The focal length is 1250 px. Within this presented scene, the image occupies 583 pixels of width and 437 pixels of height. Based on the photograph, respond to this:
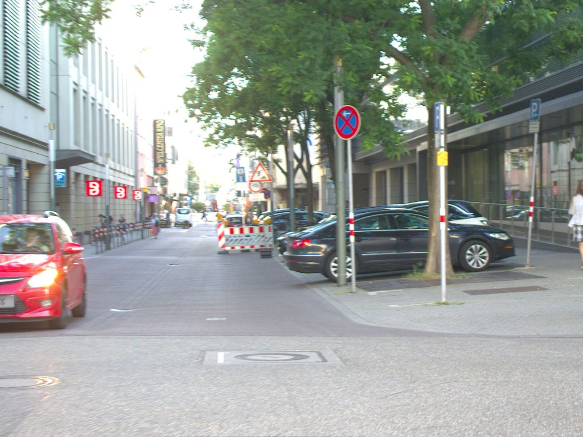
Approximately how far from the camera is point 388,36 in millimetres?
22170

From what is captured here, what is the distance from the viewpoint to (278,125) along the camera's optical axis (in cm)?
3940

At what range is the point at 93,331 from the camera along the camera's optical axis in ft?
51.4

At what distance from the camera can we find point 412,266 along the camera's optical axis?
25320 millimetres

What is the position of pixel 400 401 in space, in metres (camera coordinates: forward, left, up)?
(9.15, -0.80, -1.33)

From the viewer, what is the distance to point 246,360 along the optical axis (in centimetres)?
1186

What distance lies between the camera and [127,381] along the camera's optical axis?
10124 mm

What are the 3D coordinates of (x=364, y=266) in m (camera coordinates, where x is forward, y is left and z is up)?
(24.98, -1.45, -0.95)

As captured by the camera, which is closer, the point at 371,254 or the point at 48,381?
the point at 48,381

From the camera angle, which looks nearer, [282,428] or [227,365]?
[282,428]

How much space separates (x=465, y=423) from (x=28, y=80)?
1482 inches

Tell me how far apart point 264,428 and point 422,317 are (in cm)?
856

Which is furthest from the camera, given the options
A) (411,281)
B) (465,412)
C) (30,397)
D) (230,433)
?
(411,281)

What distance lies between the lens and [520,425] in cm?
812

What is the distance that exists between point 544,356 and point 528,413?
353 centimetres

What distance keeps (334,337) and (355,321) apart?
2769 mm

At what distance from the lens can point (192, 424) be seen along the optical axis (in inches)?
324

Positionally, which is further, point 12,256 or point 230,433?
point 12,256

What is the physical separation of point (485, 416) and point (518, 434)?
55 cm

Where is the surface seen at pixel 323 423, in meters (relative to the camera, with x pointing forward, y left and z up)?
(8.38, -0.21, -1.37)

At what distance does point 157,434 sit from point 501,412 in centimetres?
238

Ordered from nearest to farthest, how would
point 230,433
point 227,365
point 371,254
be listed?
point 230,433 < point 227,365 < point 371,254

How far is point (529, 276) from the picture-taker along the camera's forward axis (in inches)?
909
